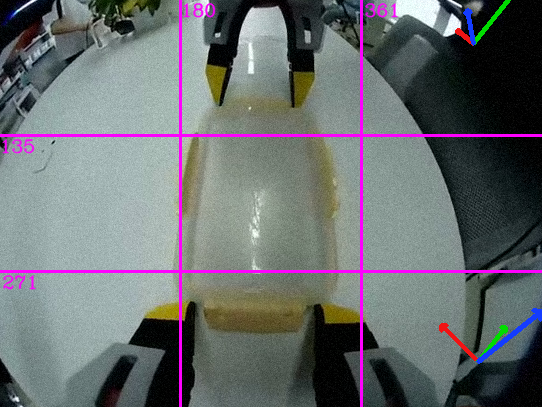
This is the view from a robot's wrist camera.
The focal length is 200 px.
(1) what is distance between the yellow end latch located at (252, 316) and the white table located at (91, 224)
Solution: 16.6 centimeters.
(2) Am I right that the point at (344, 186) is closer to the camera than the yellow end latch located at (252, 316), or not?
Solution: No.
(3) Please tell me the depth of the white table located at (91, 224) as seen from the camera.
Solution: 12.8 centimeters.
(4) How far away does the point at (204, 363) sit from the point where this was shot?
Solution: 9.8 centimeters.
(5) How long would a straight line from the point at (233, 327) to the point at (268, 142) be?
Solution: 15.0 centimeters.
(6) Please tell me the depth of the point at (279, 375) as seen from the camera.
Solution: 9.9 centimeters.
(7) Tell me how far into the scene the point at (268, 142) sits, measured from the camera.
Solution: 17.2 centimeters.
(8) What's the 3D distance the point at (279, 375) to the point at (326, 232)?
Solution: 11.1 centimeters.
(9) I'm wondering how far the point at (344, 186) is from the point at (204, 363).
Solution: 17.4 centimeters.
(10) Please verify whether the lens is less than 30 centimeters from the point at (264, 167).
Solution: Yes.
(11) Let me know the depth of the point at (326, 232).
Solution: 14.3 centimeters.
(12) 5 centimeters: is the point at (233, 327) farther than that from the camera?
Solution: Yes.
